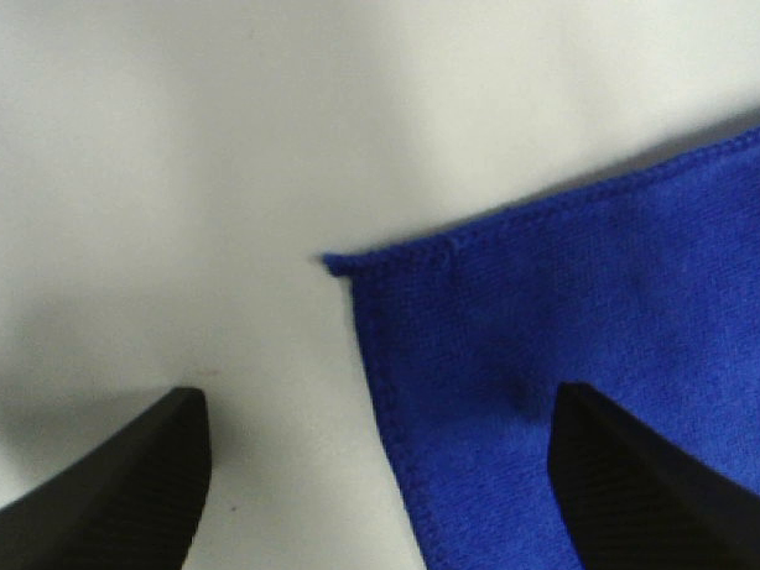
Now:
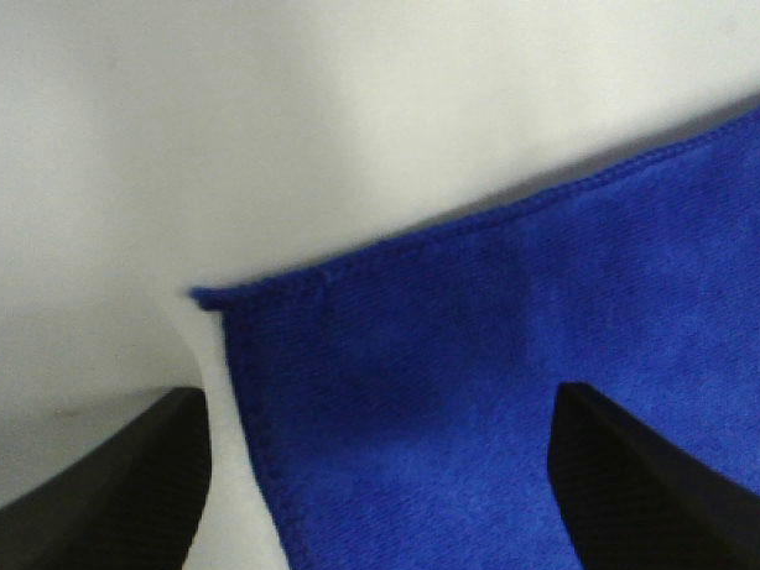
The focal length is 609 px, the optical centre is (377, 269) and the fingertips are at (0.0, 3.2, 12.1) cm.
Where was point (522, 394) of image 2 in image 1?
[649, 370]
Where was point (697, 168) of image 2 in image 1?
out of view
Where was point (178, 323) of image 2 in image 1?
[302, 289]
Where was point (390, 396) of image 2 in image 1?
[516, 365]
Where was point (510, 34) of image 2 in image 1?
out of view
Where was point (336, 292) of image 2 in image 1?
[463, 259]
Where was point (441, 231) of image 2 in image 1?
[569, 198]
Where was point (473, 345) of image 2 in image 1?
[599, 317]
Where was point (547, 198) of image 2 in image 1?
[685, 162]
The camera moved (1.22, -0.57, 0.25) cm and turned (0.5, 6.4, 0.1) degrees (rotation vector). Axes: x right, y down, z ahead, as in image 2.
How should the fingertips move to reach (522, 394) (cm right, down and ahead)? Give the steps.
In image 1: (649, 370)
Lens distortion: small
Corrected for the turn = (649, 370) rotated by (-0.5, -6.4, -0.1) degrees = (571, 371)
Shift in x = 571 − 522 = 49 px
Pixels from centre = 571 − 377 = 194 px
Depth = (focal length × move right − pixels from centre × move ahead) / shift = (609 × 1.22 − 194 × 0.25) / 49 = (742.98 − 48.5) / 49 = 694.48 / 49 = 14.2 cm
Right of the camera = (x − centre x) × depth / focal length = (522 − 377) × 14.2 / 609 = 3.4 cm
Down from the camera = (y − centre y) × depth / focal length = (394 − 269) × 14.2 / 609 = 2.9 cm
Offset = (right, down, depth) − fingertips = (3.4, 2.9, 14.2) − (0.0, 3.2, 12.1) = (3.4, -0.3, 2.1) cm
Is that point where the fingertips would close? no
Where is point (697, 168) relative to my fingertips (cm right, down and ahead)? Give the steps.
In image 1: out of view, so can't triangulate
Depth by eye ≈ 14.7 cm
Right of the camera = (x − centre x) × depth / focal length = (697 − 377) × 14.7 / 609 = 7.7 cm
Down from the camera = (y − centre y) × depth / focal length = (168 − 269) × 14.7 / 609 = -2.4 cm
Offset = (right, down, depth) − fingertips = (7.7, -2.4, 14.7) − (0.0, 3.2, 12.1) = (7.7, -5.6, 2.6) cm
Is that point where the fingertips would close? no
